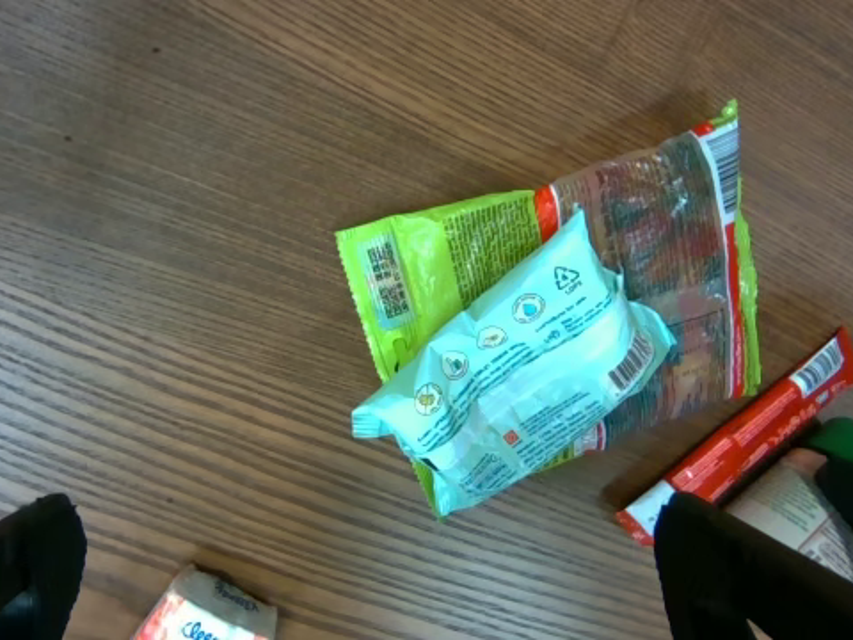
Q1. If this photo were flipped left to right, which half would the red-and-white packet at x=756, y=432 appear in, right or left?
A1. Left.

Q2. If you stood in front of the camera facing into its lens, which hand would be on the side of the barcode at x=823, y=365: left or right?
A2. Left.

